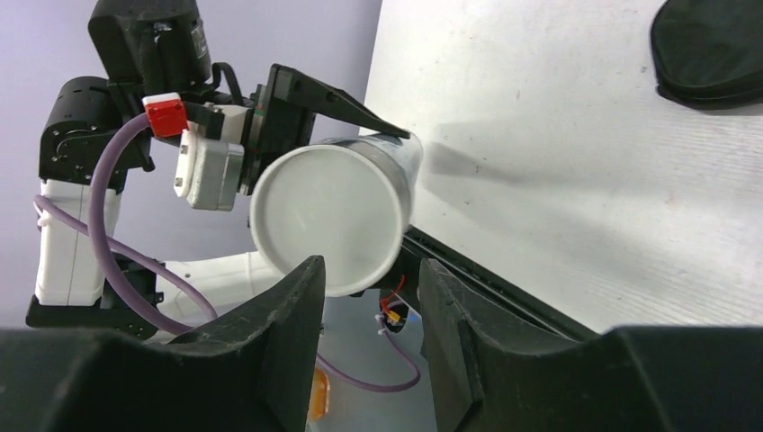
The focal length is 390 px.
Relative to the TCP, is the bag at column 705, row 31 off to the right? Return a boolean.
True
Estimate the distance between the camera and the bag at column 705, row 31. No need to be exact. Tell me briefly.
Approximately 26 cm.
